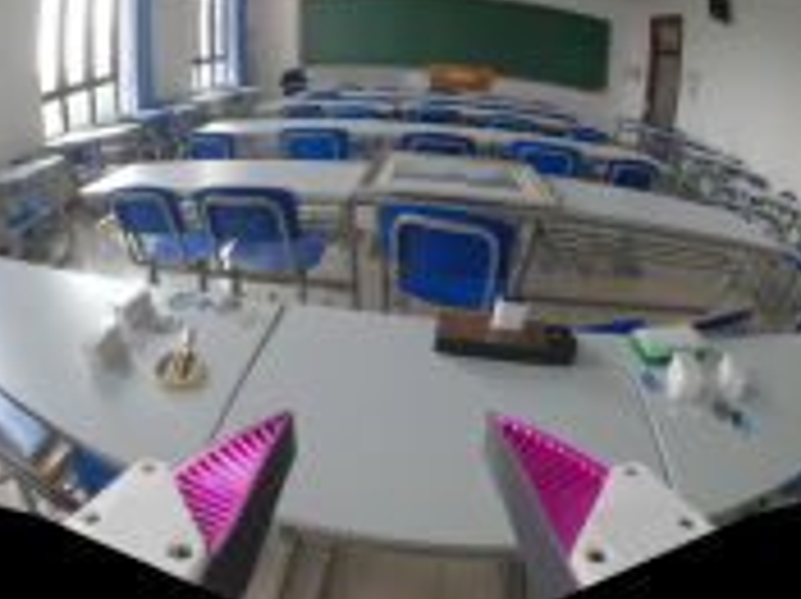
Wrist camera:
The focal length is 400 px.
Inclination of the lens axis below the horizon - 35 degrees
